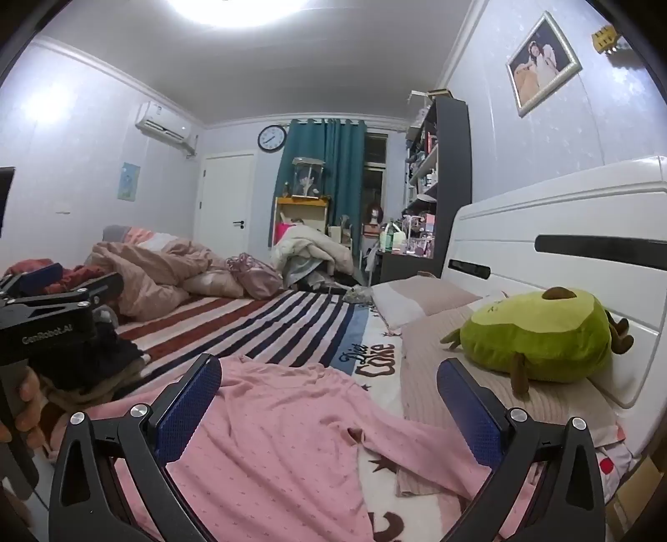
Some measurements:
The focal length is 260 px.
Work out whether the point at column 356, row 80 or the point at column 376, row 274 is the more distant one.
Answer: The point at column 356, row 80.
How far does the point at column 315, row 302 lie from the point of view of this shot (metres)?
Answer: Approx. 1.33 meters.
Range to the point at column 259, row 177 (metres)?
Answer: Approx. 3.23 meters.
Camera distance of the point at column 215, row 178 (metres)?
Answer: Approx. 3.31 meters.
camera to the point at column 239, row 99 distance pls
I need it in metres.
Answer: Approx. 2.58 meters.
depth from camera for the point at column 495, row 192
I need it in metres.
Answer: Approx. 1.13 meters.
